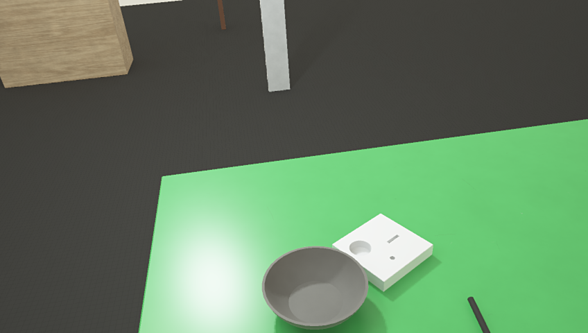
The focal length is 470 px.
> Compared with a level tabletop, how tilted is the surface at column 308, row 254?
64 deg
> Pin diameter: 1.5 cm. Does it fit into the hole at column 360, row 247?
yes
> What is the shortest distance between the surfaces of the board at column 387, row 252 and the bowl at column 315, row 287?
1.7 cm
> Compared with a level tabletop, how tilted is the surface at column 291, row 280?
40 deg
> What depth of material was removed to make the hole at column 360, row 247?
1.1 cm
